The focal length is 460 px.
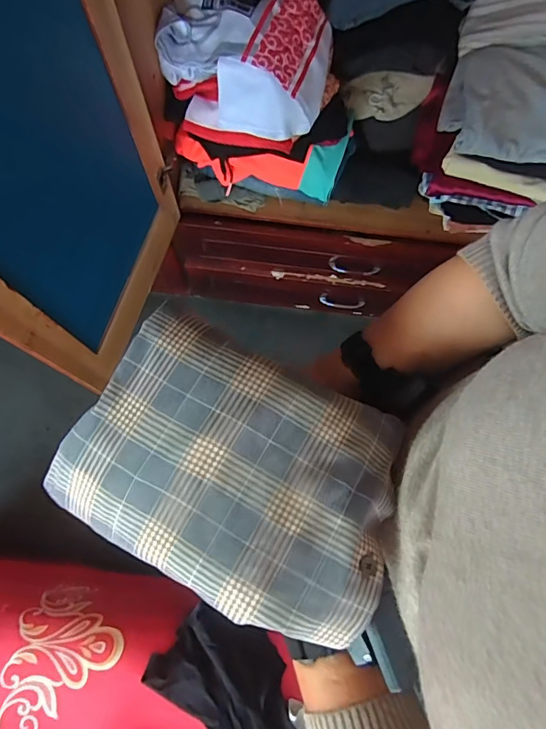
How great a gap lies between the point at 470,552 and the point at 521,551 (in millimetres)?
27

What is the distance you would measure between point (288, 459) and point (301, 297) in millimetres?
971

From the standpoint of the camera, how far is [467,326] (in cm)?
37.1

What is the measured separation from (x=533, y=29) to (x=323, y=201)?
1.412 feet

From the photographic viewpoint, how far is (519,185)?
80.7 centimetres

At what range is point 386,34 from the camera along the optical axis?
793 millimetres

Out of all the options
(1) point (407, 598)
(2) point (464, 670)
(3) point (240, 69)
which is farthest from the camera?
(3) point (240, 69)

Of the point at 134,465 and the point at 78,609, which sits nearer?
the point at 134,465

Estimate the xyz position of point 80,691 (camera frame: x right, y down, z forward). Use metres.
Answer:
(-0.295, 0.503, 0.726)

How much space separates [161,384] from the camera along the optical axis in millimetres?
323

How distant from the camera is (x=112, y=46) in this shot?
56.7 cm

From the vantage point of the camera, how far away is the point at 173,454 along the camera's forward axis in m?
0.309

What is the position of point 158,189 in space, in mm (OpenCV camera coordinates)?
(-204, -310, 824)

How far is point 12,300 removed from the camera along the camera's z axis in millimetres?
534

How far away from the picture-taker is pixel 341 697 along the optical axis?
1.014 ft

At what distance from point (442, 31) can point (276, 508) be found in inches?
35.36

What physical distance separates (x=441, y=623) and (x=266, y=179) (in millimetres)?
810

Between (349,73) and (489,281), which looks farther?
(349,73)

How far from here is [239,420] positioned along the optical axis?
12.25 inches

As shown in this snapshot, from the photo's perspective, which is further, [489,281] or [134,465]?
[489,281]

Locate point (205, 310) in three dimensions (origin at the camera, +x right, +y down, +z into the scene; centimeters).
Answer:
(-20.3, -16.5, 141.3)

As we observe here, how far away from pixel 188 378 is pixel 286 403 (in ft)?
0.230

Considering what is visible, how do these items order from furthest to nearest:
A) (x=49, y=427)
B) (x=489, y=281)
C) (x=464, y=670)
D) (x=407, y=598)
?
(x=49, y=427) > (x=489, y=281) > (x=407, y=598) > (x=464, y=670)
